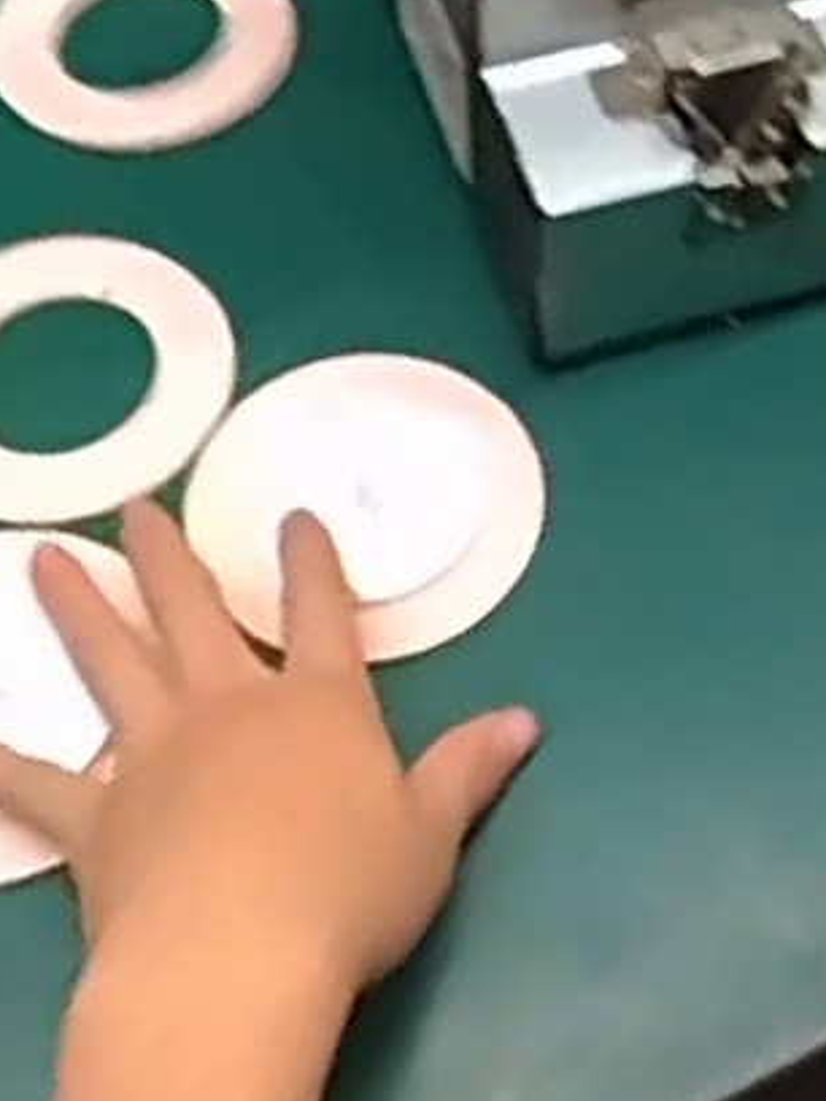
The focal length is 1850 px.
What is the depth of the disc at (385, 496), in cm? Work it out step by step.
Opposite edges: (183, 507), (545, 507)
True span ≈ 10.8 cm
Span in pixels = 545 − 183 = 362 px
Depth = focal length × true span ÷ span in pixels = 1850 × 10.8 ÷ 362 = 55.2 cm
